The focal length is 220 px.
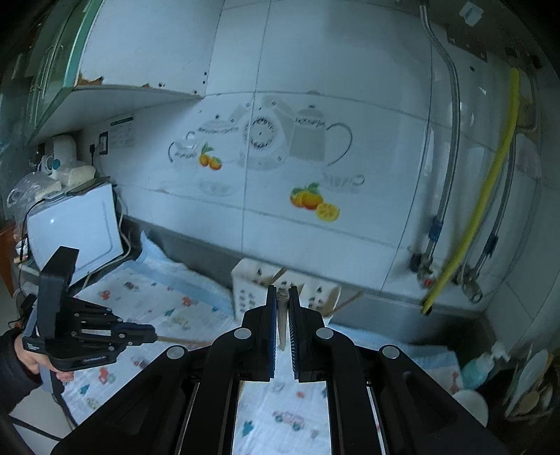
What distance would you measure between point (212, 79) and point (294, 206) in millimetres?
339

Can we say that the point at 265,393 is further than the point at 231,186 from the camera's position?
No

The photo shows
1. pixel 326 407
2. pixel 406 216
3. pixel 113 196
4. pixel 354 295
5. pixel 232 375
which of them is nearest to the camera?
pixel 232 375

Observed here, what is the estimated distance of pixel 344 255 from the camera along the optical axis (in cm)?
42.2

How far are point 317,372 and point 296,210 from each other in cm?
37.0

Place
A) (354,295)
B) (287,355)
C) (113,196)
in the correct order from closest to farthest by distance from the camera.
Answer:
(287,355) → (354,295) → (113,196)

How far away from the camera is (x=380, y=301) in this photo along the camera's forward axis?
1.324ft

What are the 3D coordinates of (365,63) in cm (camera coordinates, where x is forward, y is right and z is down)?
(26.3, 15.3, -30.8)

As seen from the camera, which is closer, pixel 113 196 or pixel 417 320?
pixel 417 320

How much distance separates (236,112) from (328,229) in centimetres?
30.0

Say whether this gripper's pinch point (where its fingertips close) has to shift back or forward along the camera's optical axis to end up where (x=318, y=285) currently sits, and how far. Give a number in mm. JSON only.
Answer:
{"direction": "forward", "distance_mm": 265}

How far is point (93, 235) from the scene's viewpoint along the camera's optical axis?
461 millimetres

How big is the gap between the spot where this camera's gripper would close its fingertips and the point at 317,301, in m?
0.295

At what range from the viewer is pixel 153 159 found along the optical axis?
494 mm

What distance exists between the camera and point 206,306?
0.478 m

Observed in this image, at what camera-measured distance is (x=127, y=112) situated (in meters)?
0.458

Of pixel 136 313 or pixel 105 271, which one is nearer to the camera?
pixel 136 313

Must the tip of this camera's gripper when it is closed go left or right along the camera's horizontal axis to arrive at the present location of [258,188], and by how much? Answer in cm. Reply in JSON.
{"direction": "left", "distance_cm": 4.2}

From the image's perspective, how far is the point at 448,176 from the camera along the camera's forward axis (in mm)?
261

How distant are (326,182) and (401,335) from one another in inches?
15.47

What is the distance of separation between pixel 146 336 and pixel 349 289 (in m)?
0.381

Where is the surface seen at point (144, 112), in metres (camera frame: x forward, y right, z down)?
(0.443, -0.378, -0.353)

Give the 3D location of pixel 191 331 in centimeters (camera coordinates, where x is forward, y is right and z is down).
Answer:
(40.1, -18.5, 19.8)

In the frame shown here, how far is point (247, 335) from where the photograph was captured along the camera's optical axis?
0.247 feet

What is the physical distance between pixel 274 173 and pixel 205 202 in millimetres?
188

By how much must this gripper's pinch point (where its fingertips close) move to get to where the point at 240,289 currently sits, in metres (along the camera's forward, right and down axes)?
(0.255, -0.071, 0.059)

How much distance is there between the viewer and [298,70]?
30.9cm
